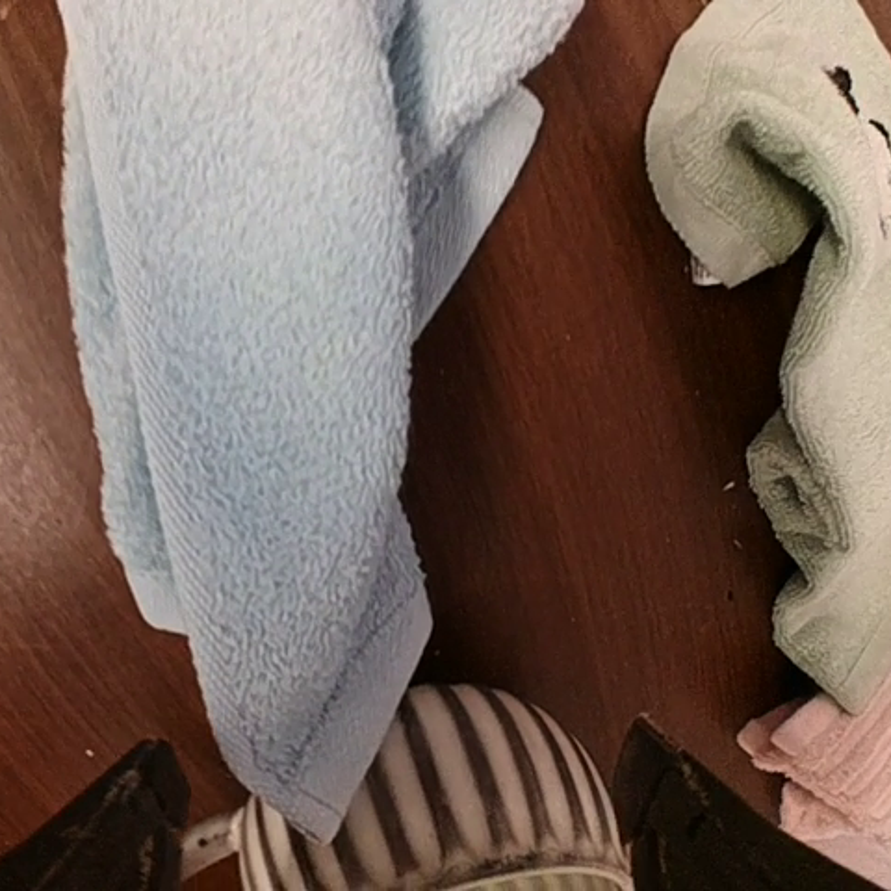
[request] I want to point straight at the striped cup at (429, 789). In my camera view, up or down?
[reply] I'd say down.
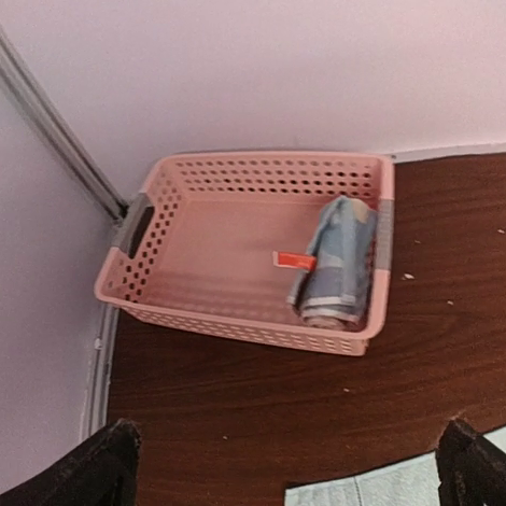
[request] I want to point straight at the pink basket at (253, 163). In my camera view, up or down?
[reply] I'd say up.
